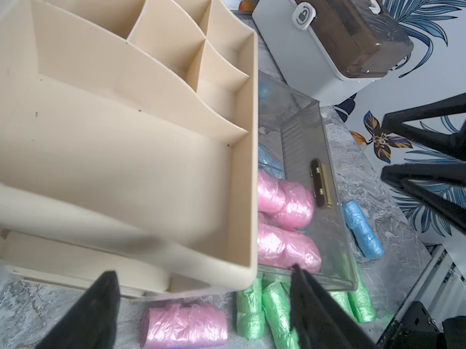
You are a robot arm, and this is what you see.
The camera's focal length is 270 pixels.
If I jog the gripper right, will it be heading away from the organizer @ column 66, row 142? Yes
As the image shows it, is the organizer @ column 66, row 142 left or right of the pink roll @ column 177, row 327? Left
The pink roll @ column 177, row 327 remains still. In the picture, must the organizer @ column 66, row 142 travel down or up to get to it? Down
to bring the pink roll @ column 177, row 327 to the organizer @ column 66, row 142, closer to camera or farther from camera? Closer
